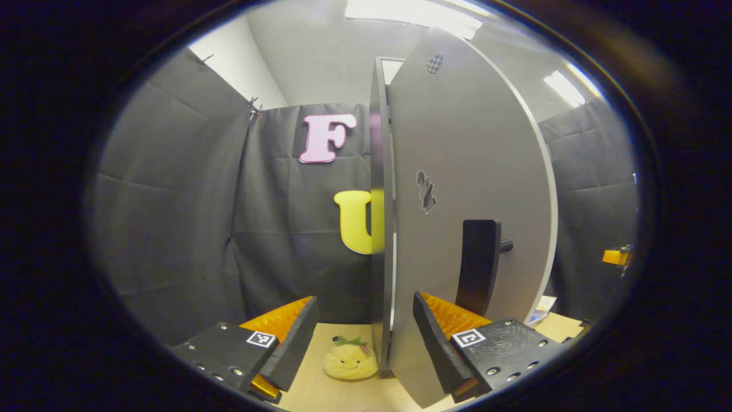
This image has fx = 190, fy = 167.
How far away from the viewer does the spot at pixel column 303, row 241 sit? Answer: 74.5 centimetres
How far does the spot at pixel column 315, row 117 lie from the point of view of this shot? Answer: 79.7 centimetres
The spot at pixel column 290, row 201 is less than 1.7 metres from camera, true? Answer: yes
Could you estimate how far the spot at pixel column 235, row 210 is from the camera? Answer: 67.7 centimetres
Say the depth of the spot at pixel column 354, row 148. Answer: 80.3 centimetres
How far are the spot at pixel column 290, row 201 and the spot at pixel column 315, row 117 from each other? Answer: 49.5 centimetres
